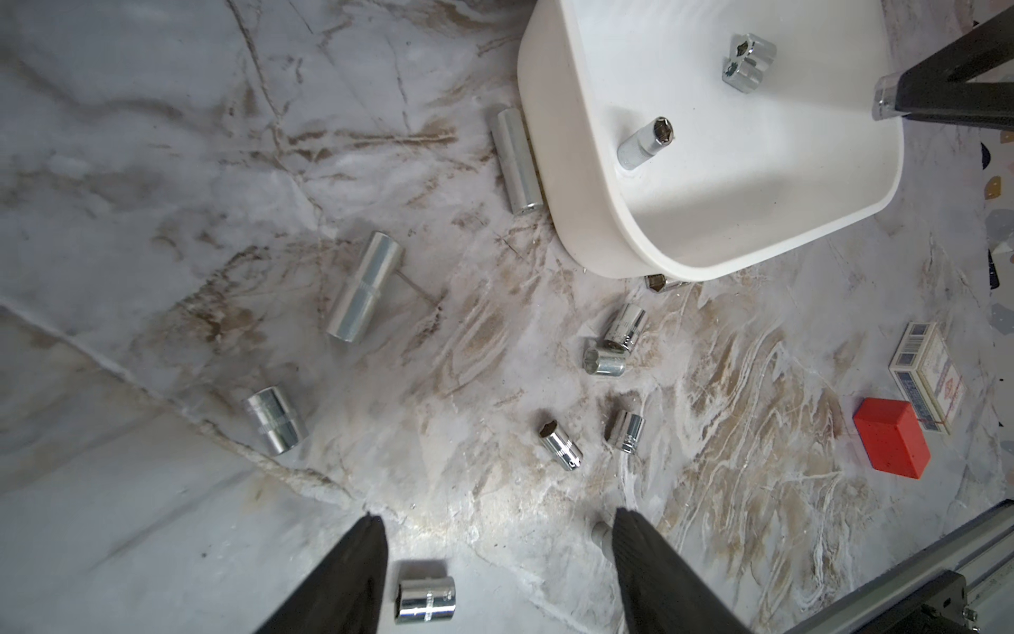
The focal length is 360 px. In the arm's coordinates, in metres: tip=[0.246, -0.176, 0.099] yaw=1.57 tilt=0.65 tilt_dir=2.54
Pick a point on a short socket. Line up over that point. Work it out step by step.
Short socket: pixel (426, 598)
Spot straight below the gripper: (430, 449)
Error right in the image: about -0.004 m
Error up in the image: about -0.058 m
Image right, in the arm's axes = (cos(yaw), sin(yaw)) = (cos(1.57), sin(1.57)) = (0.001, 1.000)
Image up, in the arm's axes = (-sin(yaw), cos(yaw)) = (-1.000, 0.001)
Move = error right * image right + error up * image up = -0.004 * (0.001, 1.000) + (-0.058) * (-1.000, 0.001) = (0.058, -0.004) m
New position = tip + move = (0.246, -0.176) + (0.058, -0.004) = (0.304, -0.180) m
Distance to move = sqrt(0.058^2 + (-0.004)^2) = 0.058 m
Lined up before the move (within 0.02 m)? 0.058 >= 0.02, so no
